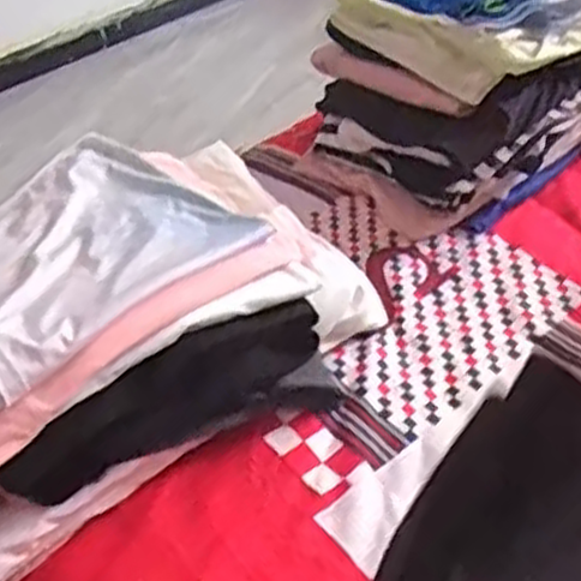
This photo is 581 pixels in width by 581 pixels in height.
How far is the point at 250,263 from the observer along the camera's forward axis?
0.765 metres

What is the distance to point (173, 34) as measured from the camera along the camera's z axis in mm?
2586

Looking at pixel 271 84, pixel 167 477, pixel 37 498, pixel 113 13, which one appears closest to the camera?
pixel 37 498

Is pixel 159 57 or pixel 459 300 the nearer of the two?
pixel 459 300

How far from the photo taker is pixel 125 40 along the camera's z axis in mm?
2576

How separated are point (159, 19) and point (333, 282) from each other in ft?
6.697

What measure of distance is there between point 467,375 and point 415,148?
10.96 inches

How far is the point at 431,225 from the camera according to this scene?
3.288 ft

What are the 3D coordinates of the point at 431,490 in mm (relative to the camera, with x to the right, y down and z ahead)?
(93, 131, 595)

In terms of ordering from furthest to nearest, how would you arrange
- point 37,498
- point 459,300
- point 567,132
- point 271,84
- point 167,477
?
1. point 271,84
2. point 567,132
3. point 459,300
4. point 167,477
5. point 37,498

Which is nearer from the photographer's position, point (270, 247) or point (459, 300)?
point (270, 247)

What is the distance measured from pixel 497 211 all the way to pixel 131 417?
0.525 m

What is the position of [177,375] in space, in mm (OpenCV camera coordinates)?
(-91, 67, 714)

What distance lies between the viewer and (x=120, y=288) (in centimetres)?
70.6

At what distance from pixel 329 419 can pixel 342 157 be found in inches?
15.11

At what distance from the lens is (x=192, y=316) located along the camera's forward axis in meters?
0.720

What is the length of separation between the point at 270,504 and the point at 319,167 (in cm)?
48.5

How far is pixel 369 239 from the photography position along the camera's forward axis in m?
1.004

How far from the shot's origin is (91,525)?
0.737m

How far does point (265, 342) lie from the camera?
29.65 inches

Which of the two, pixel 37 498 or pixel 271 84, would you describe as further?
pixel 271 84

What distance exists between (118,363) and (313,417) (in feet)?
0.720

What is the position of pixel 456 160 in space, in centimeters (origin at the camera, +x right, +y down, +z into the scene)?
(18.2, -14.2, 96.9)
